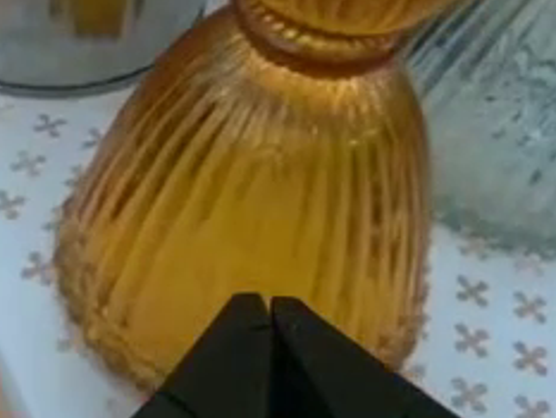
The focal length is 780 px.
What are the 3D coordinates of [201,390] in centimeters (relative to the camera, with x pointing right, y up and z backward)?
(-0.7, -1.7, -7.5)

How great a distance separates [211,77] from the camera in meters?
0.111

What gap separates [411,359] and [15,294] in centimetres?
7.0

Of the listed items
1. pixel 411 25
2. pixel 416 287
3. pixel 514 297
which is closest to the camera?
pixel 411 25

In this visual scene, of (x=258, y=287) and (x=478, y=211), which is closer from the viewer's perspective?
(x=258, y=287)

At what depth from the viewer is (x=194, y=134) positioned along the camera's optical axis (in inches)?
4.39

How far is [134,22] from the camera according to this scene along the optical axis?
157 mm

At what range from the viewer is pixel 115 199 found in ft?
0.390

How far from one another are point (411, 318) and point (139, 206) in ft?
0.161

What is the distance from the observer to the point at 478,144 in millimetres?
152

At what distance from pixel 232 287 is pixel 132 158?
0.025 meters

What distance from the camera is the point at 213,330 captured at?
0.092m

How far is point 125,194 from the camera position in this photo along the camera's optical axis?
0.386ft

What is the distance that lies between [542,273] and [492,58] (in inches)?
1.73

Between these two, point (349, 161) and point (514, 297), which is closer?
point (349, 161)

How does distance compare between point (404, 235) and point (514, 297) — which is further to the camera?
point (514, 297)

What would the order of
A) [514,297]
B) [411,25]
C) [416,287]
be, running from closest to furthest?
1. [411,25]
2. [416,287]
3. [514,297]

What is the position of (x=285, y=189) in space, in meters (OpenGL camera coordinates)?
(0.001, 0.003, -0.111)

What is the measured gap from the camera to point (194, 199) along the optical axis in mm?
113

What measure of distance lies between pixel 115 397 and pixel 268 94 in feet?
0.180

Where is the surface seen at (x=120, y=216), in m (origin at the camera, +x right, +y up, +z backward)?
(-0.024, -0.001, -0.119)

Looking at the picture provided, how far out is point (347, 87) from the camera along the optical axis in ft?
0.360
